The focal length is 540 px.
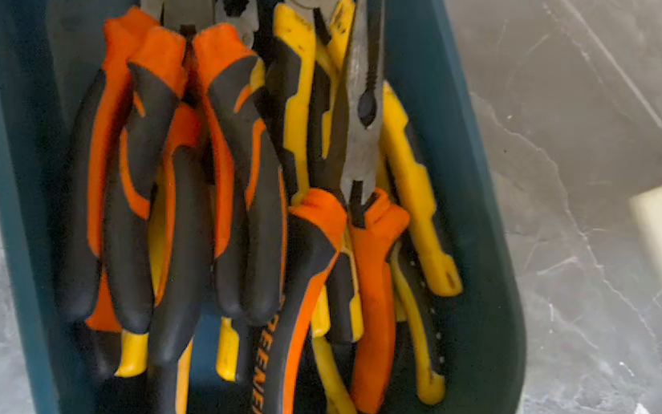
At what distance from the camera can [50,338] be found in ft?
0.479

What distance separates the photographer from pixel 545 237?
0.307m

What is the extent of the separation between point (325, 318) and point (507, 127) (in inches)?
6.57

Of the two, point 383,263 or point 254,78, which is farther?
point 383,263

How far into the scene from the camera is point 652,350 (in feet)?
1.080

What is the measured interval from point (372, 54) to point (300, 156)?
0.154ft

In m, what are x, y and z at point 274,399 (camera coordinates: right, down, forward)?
(-0.019, 0.060, 0.186)

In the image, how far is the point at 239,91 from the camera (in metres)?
0.178

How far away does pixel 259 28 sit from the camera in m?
0.216

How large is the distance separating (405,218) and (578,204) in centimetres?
16.1

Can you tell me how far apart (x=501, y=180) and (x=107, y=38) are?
0.211 m

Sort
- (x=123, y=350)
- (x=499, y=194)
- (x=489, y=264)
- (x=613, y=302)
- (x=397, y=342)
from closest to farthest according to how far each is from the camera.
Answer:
(x=123, y=350) < (x=489, y=264) < (x=397, y=342) < (x=499, y=194) < (x=613, y=302)

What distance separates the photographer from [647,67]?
0.360 meters

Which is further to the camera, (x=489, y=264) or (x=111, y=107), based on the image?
(x=489, y=264)

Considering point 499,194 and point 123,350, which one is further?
point 499,194

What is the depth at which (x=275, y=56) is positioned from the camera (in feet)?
0.674

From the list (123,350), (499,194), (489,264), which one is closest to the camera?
(123,350)

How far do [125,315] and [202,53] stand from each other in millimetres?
84

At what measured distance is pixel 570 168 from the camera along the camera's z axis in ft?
1.054

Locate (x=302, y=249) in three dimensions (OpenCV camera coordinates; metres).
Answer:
(-0.010, 0.013, 0.185)

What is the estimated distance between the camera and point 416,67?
21.2cm

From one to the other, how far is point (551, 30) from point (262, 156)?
23.3 centimetres

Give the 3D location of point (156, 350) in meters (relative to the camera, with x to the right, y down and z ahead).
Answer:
(-0.054, 0.041, 0.168)
